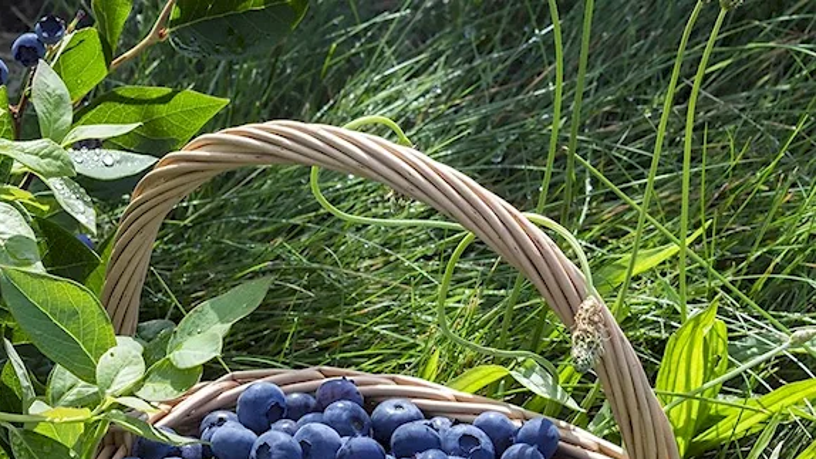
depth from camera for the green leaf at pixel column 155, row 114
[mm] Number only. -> 713
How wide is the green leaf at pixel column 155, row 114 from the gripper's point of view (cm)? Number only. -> 2.0
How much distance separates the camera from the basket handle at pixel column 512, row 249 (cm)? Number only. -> 60.1
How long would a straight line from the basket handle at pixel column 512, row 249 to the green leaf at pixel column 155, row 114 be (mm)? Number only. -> 156
